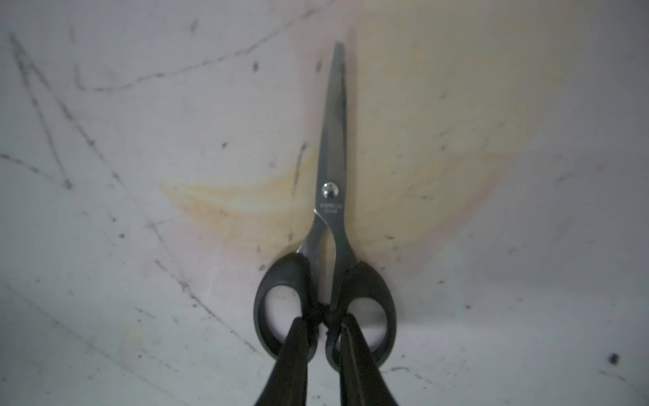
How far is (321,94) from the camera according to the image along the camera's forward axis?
2.84 inches

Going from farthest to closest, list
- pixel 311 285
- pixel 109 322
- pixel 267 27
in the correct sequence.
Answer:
pixel 109 322, pixel 311 285, pixel 267 27

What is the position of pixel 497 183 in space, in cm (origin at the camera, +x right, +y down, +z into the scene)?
(5.8, -0.5, 7.5)

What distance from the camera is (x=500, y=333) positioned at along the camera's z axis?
93mm

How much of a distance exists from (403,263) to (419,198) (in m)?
0.03

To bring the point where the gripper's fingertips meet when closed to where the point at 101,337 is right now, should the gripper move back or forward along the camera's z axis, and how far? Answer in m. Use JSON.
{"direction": "forward", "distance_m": 0.022}

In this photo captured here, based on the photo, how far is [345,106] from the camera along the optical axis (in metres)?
0.07

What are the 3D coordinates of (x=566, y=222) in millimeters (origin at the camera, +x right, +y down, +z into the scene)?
(82, 7, 76)

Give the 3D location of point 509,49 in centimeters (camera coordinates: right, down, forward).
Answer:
(5.3, -3.9, 6.4)

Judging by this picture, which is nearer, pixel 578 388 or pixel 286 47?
pixel 286 47

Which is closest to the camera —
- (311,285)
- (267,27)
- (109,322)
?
(267,27)

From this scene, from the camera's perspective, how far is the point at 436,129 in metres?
0.07

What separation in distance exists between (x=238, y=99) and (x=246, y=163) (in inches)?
0.78

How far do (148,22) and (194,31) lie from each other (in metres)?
0.01

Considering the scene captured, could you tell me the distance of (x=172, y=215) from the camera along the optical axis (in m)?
0.09

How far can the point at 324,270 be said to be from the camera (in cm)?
9.0

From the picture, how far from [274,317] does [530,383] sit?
0.12m

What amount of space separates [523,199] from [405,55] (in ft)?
0.19

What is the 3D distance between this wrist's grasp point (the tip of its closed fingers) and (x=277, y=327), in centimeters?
2.2

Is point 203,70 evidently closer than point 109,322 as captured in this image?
Yes

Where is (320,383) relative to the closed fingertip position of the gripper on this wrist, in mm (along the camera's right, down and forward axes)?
(-1, 33, 15)

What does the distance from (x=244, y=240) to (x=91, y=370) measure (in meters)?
0.13

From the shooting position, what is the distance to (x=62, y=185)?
0.09 m

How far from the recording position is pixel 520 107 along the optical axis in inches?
2.66

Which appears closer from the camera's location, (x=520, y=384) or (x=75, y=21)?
(x=75, y=21)

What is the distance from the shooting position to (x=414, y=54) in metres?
0.07

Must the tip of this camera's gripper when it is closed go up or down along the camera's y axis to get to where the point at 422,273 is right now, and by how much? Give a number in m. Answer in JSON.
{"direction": "up", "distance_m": 0.024}
